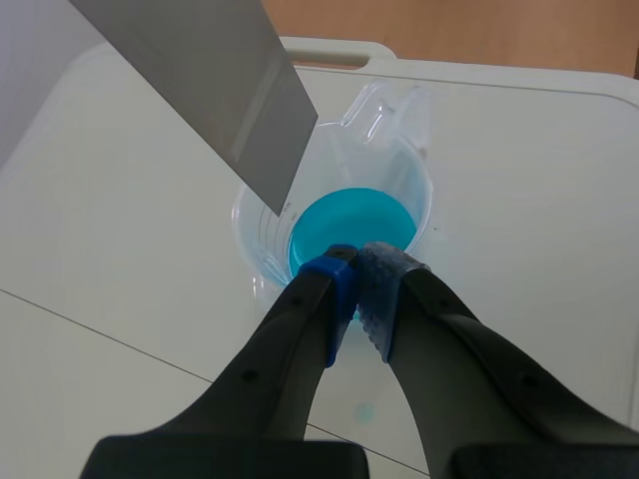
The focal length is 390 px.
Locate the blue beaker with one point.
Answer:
(349, 226)

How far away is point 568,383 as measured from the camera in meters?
0.20

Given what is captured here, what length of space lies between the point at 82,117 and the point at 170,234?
0.20 meters

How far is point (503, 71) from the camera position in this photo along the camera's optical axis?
0.29m

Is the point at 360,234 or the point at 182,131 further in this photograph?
the point at 182,131

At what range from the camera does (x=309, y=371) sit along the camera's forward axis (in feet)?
0.29

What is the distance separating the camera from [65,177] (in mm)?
375

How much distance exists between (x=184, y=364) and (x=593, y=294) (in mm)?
259

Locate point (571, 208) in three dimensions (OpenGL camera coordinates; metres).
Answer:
(0.152, 0.024, -0.238)

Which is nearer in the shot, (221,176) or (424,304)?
(424,304)

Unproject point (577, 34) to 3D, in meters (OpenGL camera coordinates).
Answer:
(0.327, 0.274, -0.499)

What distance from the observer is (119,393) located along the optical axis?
276 millimetres

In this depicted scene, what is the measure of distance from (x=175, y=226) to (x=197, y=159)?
63 mm

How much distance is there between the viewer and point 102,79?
1.365 feet

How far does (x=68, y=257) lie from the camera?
336mm

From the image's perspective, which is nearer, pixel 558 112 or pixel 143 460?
pixel 143 460

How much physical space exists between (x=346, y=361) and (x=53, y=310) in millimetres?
249

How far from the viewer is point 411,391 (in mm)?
100
